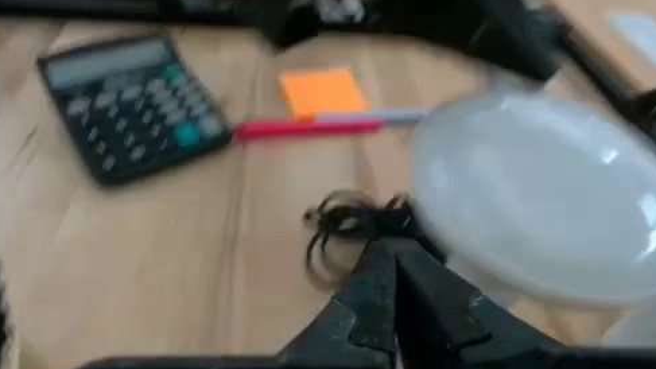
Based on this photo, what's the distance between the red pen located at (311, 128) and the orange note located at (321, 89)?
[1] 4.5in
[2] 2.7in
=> 2
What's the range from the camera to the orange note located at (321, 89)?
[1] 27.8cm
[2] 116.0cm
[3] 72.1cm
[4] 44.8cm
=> 4
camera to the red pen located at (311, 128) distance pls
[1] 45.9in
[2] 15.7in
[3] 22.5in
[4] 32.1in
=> 2
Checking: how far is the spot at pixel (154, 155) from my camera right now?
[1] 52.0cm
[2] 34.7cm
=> 2
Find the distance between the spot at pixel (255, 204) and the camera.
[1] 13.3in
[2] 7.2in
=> 1
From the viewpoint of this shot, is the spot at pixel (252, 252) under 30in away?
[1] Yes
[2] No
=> 1
